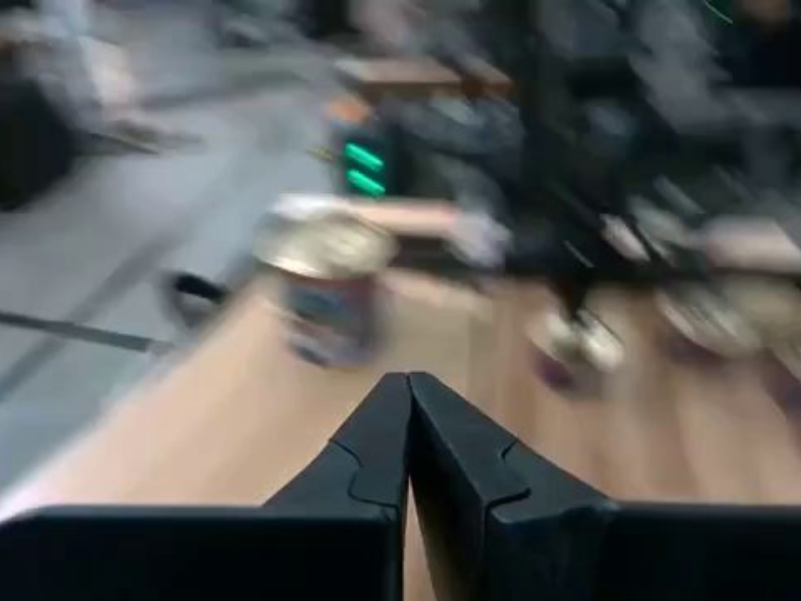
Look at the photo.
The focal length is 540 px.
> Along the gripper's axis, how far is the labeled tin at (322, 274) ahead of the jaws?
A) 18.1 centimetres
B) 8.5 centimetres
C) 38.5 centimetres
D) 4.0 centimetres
C)
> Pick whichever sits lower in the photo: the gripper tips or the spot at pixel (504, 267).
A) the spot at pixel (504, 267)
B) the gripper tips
B)
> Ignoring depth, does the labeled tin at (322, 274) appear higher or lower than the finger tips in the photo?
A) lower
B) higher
B)
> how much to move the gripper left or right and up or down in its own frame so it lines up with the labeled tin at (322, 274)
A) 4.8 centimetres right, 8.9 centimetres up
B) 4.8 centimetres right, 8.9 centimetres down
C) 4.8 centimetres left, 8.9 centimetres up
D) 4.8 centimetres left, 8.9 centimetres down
D)
